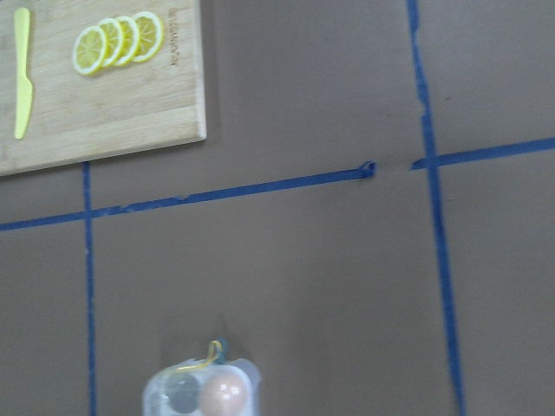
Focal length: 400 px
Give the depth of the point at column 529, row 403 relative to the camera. Close to 34.9 centimeters.
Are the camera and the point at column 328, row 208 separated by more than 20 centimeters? Yep
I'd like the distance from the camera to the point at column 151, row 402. Around 41.1 centimeters.
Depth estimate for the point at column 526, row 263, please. It's 35.9 centimeters away.
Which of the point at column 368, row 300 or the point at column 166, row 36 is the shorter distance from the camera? That would be the point at column 368, row 300.
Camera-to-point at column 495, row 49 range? That's 38.1 centimeters.
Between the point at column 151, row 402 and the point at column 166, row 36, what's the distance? Looks like 39.7 centimeters.
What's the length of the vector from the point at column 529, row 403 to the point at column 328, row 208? The distance is about 24.8 centimeters.
